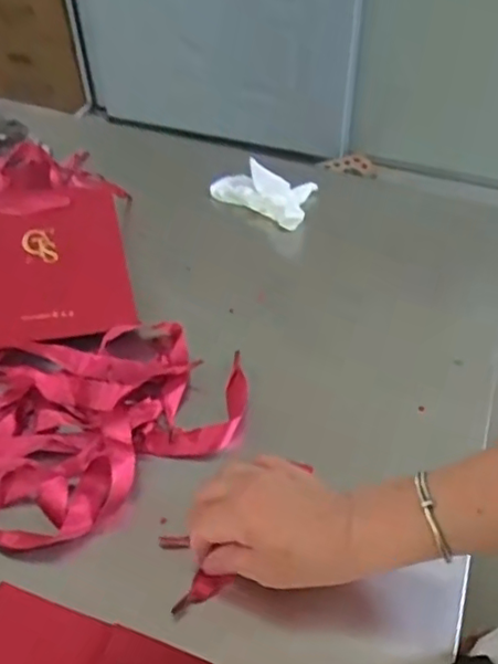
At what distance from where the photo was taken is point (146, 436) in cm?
52.8

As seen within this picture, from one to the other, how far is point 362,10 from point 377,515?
1.737 meters

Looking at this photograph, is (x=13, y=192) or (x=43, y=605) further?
(x=13, y=192)

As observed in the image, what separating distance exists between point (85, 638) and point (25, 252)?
344mm

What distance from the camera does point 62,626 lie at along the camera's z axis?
0.398 m

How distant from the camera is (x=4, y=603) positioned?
0.399m

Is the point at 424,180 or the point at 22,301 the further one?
the point at 424,180

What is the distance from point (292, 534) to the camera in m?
0.407

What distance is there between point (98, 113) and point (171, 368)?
1984mm

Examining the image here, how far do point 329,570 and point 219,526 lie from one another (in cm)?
7.5

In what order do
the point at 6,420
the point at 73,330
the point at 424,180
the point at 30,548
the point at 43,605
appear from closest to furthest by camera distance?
the point at 43,605, the point at 30,548, the point at 6,420, the point at 73,330, the point at 424,180

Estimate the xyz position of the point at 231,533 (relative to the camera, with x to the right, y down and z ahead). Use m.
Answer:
(-0.011, 0.126, 0.420)

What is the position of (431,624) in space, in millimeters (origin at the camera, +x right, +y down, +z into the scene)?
(177, 284, 634)

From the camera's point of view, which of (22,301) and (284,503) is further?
(22,301)

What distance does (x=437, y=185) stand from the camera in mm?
2259

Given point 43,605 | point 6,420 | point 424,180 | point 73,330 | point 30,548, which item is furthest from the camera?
point 424,180

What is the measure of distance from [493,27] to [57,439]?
40.1 centimetres

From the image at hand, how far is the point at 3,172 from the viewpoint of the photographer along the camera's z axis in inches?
25.02

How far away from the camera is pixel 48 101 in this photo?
2412 mm

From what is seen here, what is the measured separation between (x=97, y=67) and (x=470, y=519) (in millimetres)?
2253

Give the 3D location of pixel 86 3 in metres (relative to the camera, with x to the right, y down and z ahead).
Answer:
(-0.484, -0.985, 2.158)

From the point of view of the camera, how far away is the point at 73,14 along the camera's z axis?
216.9cm

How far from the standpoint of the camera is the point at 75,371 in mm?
576
